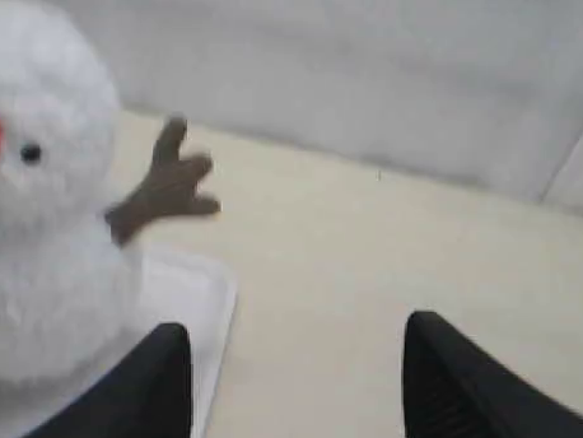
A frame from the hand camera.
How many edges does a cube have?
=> A cube has twelve edges.
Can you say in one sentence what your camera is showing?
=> A fuzzy white snowman with a branch-like arm sits on a white tray on a pale surface, with my two dark gripper fingers at the bottom of the view.
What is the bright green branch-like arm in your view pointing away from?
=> That arm is brown, not green.
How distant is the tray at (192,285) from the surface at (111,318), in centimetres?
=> 12.1 centimeters
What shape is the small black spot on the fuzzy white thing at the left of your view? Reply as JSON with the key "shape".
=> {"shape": "round"}
